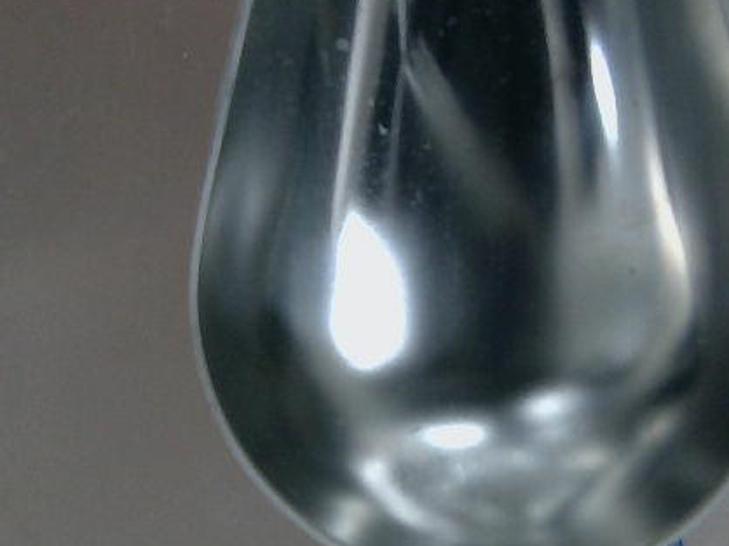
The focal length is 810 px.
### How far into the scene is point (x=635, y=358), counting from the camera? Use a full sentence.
From the look of it, point (x=635, y=358) is 12.9 centimeters from the camera.

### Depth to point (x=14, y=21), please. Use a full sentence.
Point (x=14, y=21) sits 36.9 centimeters from the camera.

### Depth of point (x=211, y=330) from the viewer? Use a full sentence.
Along the camera's viewing axis, point (x=211, y=330) is 13.7 centimeters out.

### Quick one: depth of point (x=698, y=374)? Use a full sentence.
From the viewpoint of this photo, point (x=698, y=374) is 12.9 centimeters away.

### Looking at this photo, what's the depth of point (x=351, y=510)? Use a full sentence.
Along the camera's viewing axis, point (x=351, y=510) is 12.1 centimeters out.

